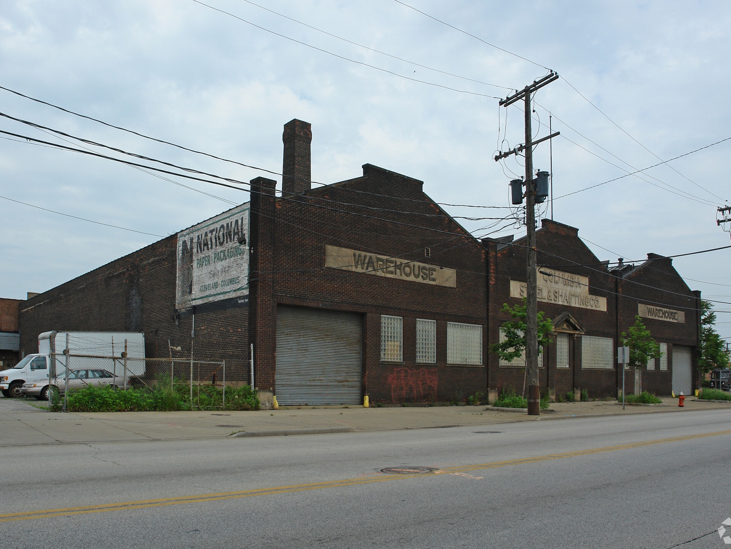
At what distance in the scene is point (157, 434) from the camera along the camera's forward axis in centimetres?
1355

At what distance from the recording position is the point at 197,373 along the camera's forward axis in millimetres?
24521

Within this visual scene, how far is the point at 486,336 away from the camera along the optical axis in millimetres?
29784

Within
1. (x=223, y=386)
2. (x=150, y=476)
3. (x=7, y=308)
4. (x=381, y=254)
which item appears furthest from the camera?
(x=7, y=308)

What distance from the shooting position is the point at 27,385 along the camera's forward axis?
24.0 m

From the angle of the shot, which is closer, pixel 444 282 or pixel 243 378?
pixel 243 378

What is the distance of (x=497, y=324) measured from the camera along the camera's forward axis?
30355mm

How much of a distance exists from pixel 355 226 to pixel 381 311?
3721mm

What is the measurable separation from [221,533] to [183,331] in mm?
21810

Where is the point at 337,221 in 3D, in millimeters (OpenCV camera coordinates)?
(-1112, -2078, 24112)

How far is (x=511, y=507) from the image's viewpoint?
6674 mm

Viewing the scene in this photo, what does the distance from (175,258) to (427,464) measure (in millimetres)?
20413

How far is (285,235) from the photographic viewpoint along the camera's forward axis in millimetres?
22525

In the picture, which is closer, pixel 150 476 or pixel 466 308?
pixel 150 476

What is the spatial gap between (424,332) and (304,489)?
65.8 ft

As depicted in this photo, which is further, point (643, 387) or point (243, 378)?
point (643, 387)

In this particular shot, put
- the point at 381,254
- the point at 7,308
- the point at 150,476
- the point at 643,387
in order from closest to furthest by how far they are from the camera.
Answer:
the point at 150,476 → the point at 381,254 → the point at 643,387 → the point at 7,308

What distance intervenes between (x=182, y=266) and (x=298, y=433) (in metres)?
13.7

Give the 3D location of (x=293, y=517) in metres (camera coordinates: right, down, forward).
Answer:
(-0.70, 2.35, 5.97)

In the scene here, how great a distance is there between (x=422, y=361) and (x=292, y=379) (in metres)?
6.60

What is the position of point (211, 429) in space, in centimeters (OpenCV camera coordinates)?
(-373, 375, 1485)

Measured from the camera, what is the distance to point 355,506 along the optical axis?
6.49 m

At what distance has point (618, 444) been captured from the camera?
12.8m
